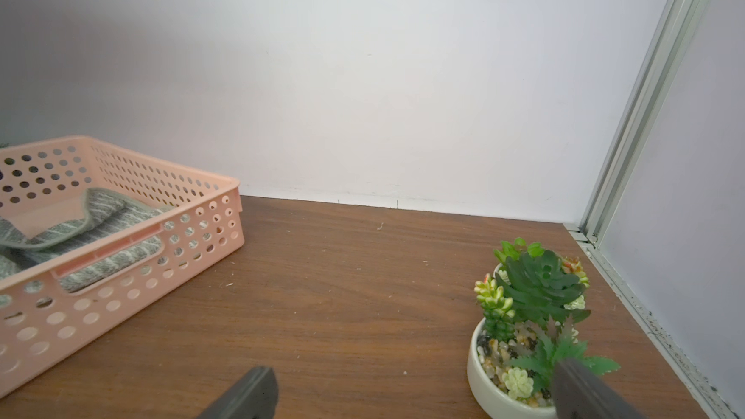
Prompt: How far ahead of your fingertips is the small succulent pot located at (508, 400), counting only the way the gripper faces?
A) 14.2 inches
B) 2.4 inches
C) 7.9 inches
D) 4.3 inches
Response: B)

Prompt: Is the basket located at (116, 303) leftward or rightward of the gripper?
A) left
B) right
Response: A)

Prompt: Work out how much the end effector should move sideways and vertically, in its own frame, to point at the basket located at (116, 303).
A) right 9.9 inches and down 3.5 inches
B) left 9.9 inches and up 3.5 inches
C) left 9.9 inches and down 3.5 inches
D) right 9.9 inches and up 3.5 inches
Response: C)

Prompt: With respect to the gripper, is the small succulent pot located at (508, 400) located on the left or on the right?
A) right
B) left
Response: A)

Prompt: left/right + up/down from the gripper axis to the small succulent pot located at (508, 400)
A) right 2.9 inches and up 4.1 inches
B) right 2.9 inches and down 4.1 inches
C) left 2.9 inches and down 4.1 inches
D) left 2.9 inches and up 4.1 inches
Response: B)

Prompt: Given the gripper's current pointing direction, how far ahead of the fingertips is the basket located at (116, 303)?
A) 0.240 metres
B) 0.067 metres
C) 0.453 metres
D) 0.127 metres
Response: D)

